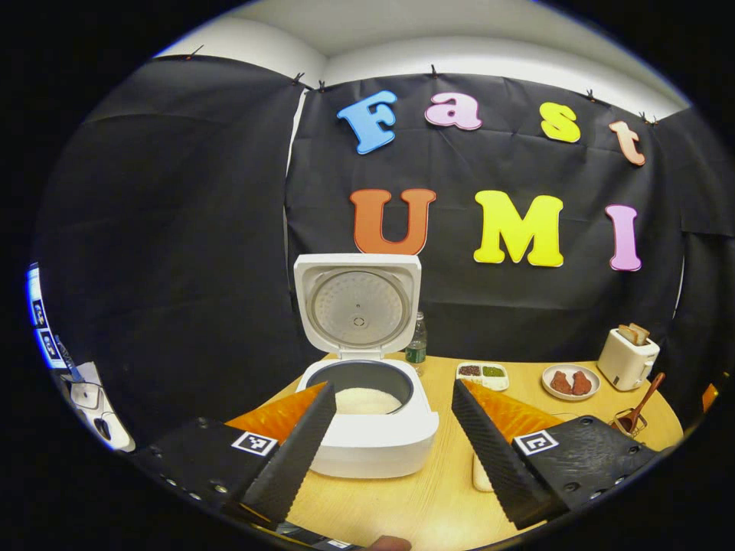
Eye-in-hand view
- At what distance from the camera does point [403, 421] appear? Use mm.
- 283mm from the camera.
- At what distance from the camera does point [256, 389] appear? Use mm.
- 847mm from the camera.
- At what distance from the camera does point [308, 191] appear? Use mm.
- 935mm from the camera.
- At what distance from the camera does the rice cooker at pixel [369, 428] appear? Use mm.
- 271mm from the camera.
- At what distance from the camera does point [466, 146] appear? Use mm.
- 730mm from the camera.
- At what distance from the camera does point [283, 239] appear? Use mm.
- 959mm from the camera.
